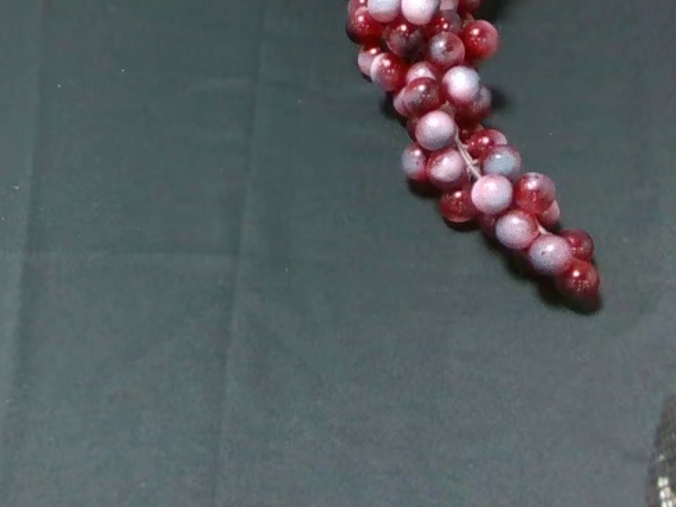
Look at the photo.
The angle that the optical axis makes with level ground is 59°.
